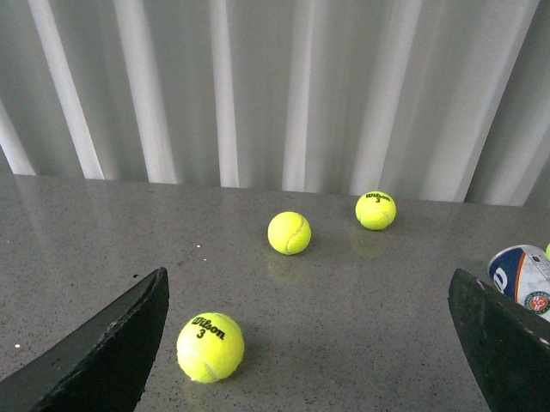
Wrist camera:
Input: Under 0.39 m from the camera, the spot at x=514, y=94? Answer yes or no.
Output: No.
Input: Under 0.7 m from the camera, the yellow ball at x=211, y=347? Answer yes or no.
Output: Yes.
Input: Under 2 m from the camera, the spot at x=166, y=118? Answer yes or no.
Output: Yes.
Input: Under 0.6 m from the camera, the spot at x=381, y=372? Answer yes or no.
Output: Yes.
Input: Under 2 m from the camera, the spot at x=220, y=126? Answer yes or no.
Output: Yes.
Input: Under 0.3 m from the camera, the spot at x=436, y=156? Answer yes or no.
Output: No.
